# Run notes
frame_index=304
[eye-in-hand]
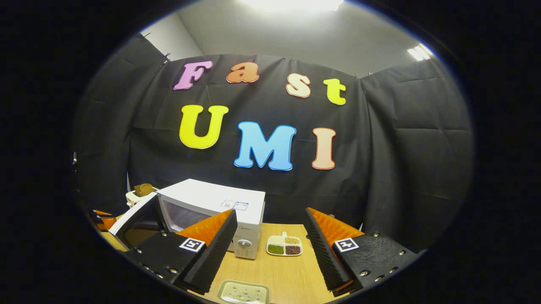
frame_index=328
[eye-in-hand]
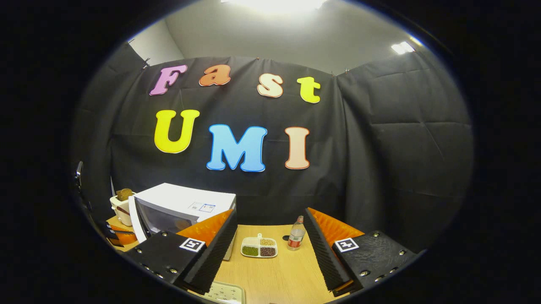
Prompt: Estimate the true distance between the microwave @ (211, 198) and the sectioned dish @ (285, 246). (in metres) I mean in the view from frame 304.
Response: 0.388

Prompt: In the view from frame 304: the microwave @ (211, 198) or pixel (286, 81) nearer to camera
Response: microwave @ (211, 198)

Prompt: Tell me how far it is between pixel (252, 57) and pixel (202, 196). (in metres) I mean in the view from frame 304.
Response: 1.086

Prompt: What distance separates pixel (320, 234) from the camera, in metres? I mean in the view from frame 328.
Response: 0.089

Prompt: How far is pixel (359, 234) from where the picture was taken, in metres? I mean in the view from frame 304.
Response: 0.076

